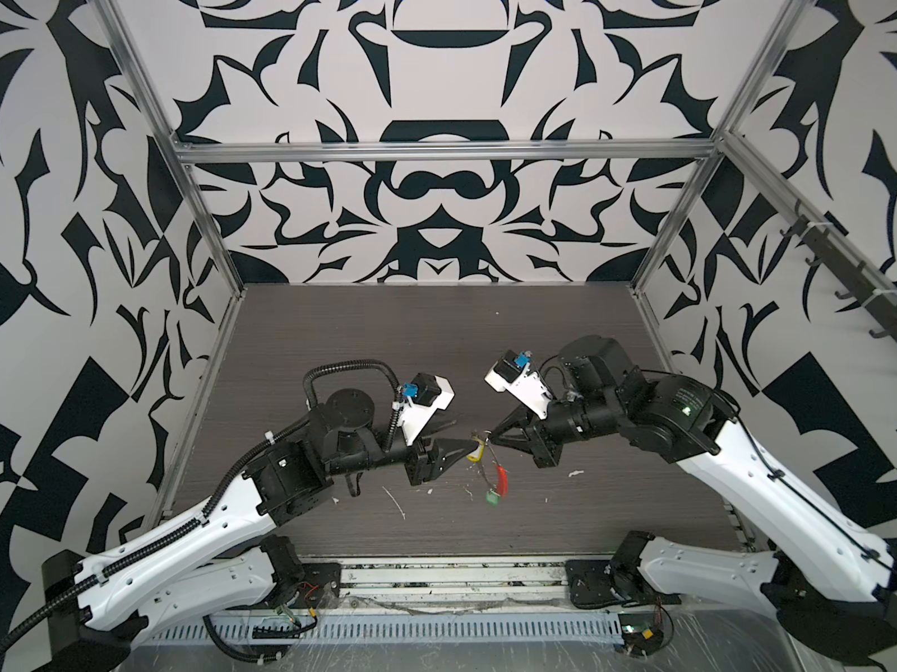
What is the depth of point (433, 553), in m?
0.790
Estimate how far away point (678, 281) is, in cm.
110.0
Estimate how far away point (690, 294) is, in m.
1.053
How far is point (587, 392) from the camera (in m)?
0.496
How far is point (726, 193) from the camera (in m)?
0.996
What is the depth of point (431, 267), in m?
1.232
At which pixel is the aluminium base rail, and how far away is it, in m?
(370, 586), 0.762 m
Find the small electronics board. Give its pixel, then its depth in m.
(639, 640), 0.709 m
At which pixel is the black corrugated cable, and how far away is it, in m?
(209, 626), 0.710 m
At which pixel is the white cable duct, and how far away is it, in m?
(567, 623), 0.717 m
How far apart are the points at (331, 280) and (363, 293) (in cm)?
10.1
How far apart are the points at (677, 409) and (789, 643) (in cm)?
62.4
